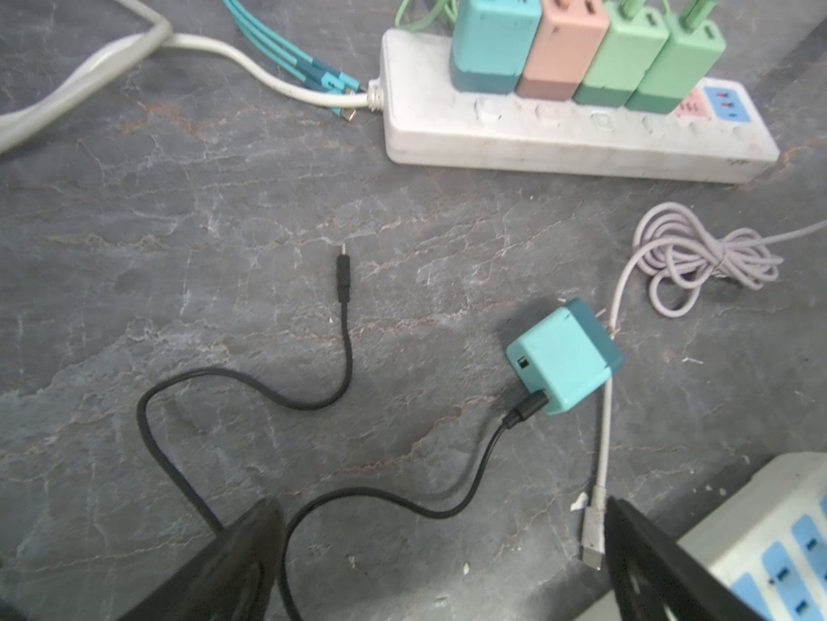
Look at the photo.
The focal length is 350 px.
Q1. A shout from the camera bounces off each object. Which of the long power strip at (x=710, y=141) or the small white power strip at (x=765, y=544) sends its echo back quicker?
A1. The small white power strip.

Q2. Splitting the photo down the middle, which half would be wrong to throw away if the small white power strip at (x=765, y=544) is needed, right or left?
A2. Right.

